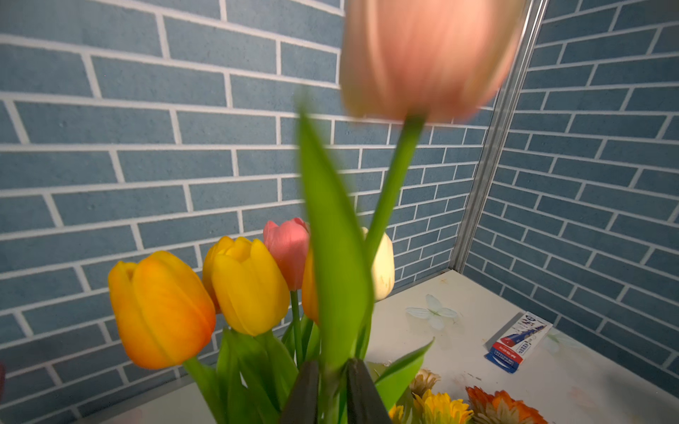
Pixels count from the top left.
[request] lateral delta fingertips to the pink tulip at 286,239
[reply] Left 2.7 cm.
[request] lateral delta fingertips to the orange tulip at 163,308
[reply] Left 6.6 cm.
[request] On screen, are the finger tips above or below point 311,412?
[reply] Above.
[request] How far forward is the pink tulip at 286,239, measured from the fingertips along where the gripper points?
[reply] Approximately 5.8 cm.
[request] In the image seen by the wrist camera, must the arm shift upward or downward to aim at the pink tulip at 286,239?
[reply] Up.
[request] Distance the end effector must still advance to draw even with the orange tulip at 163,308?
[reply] Approximately 0.7 cm.
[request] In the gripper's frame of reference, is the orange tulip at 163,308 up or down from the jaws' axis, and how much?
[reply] Up 1.9 cm.
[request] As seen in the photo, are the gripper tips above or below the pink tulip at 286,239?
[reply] Below.
